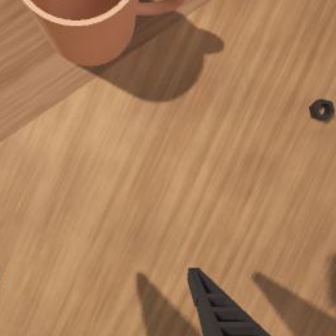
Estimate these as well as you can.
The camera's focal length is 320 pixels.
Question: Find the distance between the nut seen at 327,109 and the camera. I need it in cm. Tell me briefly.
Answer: Estimated at 30.0 cm.

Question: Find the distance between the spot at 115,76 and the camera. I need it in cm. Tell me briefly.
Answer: Estimated at 27.2 cm.

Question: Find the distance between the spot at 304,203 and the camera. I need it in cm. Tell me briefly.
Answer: Estimated at 30.7 cm.

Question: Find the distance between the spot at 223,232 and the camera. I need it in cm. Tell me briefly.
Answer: Estimated at 29.7 cm.

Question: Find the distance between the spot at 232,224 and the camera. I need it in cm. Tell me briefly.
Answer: Estimated at 29.8 cm.

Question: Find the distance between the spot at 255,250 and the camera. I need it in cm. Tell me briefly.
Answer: Estimated at 30.3 cm.

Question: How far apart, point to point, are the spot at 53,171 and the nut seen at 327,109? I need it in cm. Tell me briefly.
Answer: Straight line: 24.4 cm.

